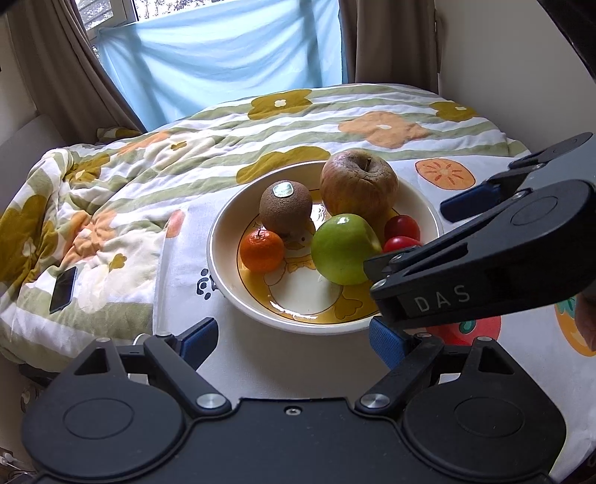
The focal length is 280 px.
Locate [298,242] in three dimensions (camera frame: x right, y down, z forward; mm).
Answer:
(4, -14, 257)

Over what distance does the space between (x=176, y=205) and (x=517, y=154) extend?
104.3 centimetres

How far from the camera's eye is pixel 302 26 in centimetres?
110.5

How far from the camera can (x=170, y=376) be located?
7.1 centimetres

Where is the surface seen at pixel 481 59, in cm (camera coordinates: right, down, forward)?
(85.4, -90.2, 78.5)

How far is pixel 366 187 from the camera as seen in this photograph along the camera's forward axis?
0.700 ft

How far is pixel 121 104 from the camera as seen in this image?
3.791ft

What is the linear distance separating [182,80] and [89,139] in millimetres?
659

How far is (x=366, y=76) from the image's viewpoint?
1225 millimetres

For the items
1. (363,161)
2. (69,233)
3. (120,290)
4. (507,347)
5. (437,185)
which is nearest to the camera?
(507,347)

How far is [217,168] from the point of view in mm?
778

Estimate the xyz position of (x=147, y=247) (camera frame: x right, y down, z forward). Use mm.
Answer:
(-339, -25, 583)

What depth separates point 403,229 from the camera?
0.722 feet

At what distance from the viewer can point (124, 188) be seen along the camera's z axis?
80.5cm

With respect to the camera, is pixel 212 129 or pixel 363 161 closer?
pixel 363 161

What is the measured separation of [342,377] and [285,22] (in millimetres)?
1612

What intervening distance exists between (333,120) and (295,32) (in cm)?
79.1

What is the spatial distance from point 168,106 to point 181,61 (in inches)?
11.02

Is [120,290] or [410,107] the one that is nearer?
[120,290]

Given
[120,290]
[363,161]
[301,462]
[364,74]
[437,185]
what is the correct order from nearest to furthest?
[301,462] → [363,161] → [437,185] → [120,290] → [364,74]

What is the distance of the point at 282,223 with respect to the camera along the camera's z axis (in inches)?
9.53

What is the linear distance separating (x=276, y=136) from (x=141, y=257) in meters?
0.560

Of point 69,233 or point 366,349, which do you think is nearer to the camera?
point 366,349
